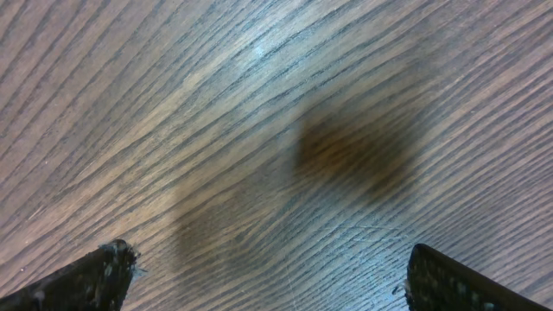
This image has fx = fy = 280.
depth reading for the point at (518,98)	4 inches.
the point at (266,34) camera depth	5 inches.
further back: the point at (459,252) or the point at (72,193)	The point at (72,193).
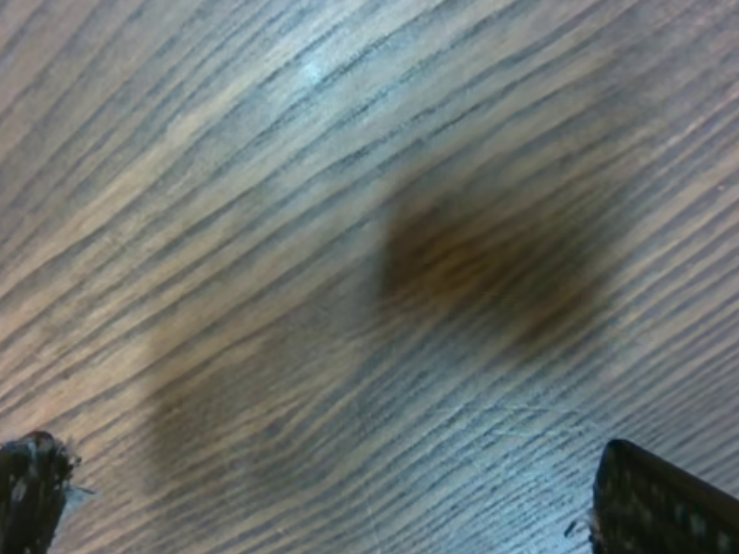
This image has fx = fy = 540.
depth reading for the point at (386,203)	5 inches.
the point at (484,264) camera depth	5 inches.
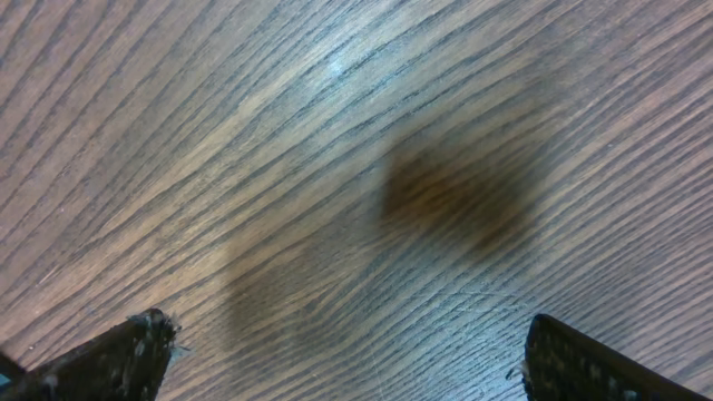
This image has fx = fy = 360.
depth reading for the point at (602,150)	5 inches.
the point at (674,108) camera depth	4 inches.
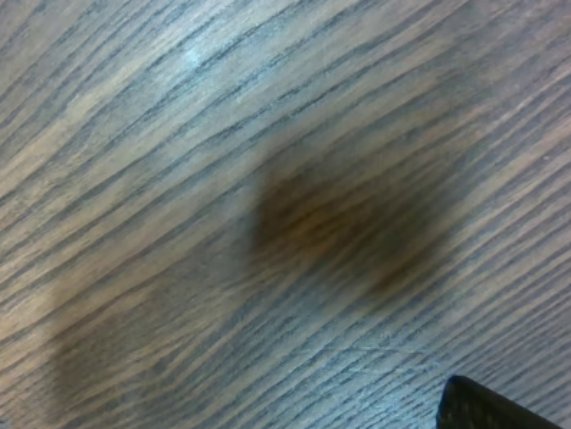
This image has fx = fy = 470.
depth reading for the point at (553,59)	5 inches.
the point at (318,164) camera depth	5 inches.
